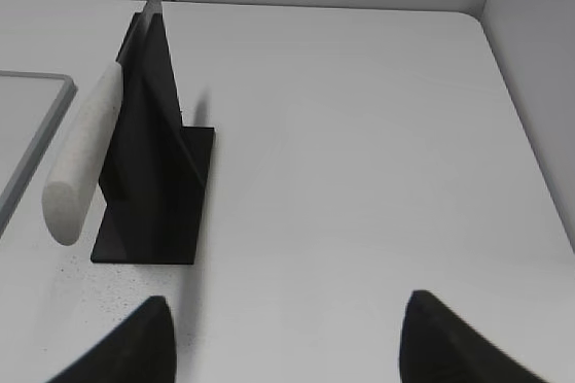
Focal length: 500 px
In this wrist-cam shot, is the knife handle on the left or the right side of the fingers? Left
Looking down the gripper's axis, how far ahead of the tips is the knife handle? About 0.139 meters
